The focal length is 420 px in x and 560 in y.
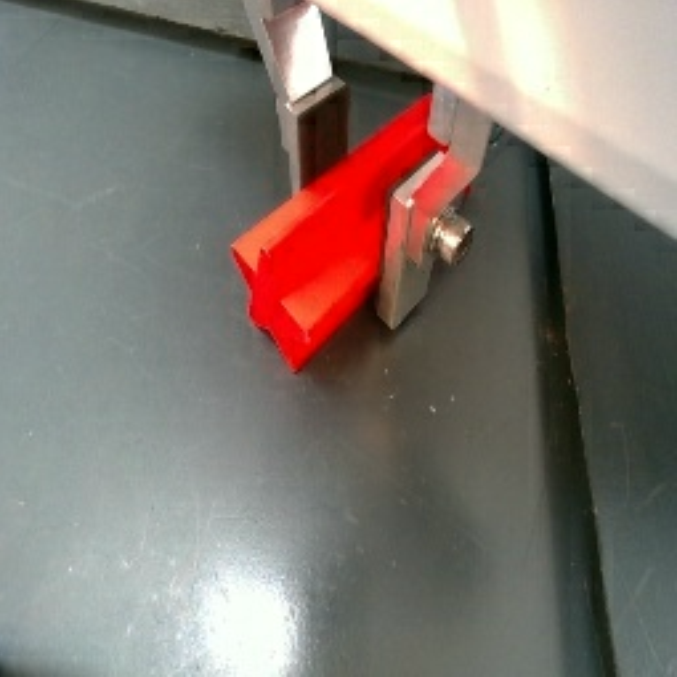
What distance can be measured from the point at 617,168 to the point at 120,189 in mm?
165

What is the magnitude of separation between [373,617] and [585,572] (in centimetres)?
5.7

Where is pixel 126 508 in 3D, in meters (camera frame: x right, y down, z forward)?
(-0.057, 0.034, 0.109)

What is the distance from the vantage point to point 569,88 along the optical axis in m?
0.064

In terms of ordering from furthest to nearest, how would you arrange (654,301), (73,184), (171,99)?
(171,99) → (73,184) → (654,301)

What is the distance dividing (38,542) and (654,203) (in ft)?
0.463

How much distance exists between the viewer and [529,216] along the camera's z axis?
0.174 m

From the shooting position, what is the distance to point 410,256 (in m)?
0.120

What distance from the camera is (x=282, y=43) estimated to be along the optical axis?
121 mm

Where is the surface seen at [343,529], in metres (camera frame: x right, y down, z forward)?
(0.001, 0.039, 0.112)

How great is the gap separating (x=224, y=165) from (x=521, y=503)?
146mm

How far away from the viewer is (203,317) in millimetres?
139

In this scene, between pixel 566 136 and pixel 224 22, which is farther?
pixel 224 22

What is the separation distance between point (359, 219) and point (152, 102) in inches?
4.75

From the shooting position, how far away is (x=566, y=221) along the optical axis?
0.155 metres

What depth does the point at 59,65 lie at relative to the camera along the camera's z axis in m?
0.199

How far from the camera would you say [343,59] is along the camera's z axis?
0.672 feet

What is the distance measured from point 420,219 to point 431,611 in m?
0.076

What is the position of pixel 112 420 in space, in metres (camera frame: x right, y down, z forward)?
(-0.066, 0.018, 0.120)

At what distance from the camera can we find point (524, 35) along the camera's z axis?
65mm

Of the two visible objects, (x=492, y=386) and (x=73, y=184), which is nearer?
(x=492, y=386)

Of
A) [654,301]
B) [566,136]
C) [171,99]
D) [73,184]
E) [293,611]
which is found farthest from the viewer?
[171,99]

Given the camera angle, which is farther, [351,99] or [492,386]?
[351,99]
